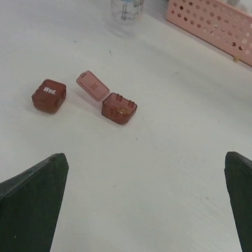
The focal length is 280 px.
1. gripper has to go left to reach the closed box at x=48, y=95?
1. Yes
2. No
1. Yes
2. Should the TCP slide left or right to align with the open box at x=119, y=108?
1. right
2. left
2. left
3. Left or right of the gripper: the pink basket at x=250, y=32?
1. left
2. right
2. right
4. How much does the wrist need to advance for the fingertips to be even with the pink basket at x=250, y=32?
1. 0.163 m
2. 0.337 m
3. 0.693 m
2. 0.337 m
